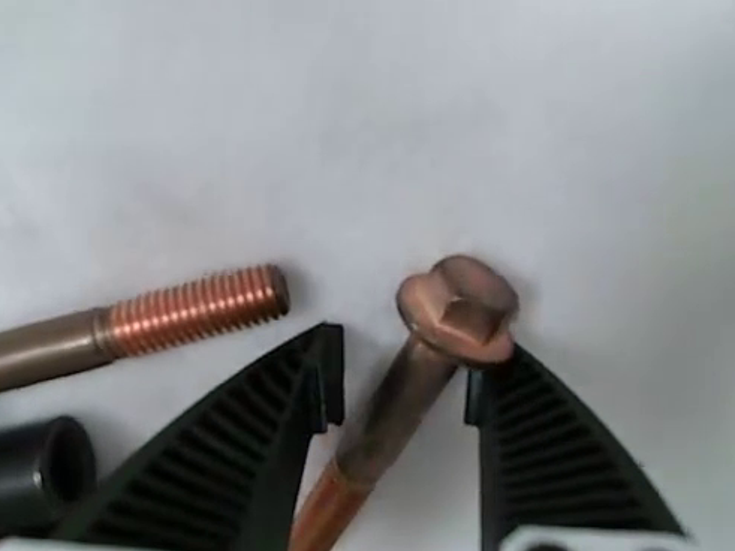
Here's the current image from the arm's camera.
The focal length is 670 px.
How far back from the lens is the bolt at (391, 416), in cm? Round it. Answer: 13
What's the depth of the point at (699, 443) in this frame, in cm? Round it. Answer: 15
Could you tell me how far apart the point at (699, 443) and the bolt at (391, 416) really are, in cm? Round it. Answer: 7
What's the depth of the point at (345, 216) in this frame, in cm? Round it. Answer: 12
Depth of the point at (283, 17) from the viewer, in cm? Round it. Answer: 10
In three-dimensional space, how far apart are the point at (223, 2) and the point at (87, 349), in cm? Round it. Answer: 6
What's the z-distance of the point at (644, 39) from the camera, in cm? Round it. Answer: 11
